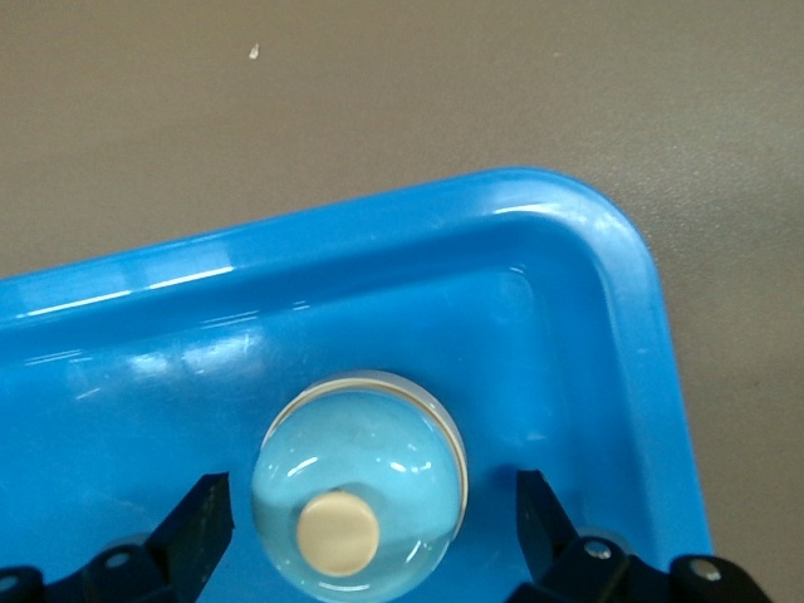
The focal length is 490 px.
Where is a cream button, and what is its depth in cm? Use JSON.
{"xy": [339, 528], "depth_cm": 11.5}
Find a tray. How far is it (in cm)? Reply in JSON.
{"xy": [500, 288], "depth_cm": 15.2}
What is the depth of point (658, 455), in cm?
12.3
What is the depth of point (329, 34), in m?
0.16
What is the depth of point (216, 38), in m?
0.16
